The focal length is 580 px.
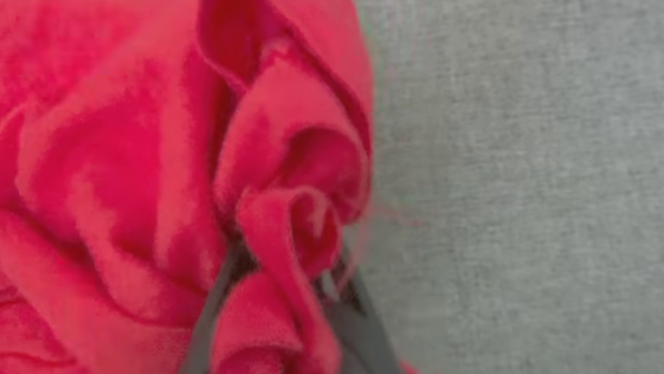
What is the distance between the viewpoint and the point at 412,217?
5.63 inches

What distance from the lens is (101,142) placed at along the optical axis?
115 mm

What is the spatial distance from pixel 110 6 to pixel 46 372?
3.36 inches

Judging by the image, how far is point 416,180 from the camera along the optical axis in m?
0.143

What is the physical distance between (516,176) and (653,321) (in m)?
0.049

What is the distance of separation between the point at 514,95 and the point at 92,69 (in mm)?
100

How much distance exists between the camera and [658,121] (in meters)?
0.152

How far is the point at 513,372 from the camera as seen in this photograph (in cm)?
14.5

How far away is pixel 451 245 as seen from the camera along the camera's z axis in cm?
14.4

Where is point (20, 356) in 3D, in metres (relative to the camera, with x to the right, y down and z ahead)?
(-0.072, 0.039, 0.128)

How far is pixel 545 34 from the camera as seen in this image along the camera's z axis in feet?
0.490

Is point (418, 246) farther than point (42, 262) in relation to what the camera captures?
Yes

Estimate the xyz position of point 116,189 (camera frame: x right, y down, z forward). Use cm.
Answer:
(-4.4, 0.1, 11.6)

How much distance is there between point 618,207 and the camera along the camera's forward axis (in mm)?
149

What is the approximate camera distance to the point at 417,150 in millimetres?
144

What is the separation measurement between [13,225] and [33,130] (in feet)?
0.070

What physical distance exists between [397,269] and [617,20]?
3.30 inches

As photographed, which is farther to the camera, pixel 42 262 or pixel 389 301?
pixel 389 301

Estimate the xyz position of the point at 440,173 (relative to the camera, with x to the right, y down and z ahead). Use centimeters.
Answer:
(2.6, -0.3, 14.4)

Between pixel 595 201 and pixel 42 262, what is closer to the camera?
pixel 42 262

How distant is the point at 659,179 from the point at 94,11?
0.467 ft
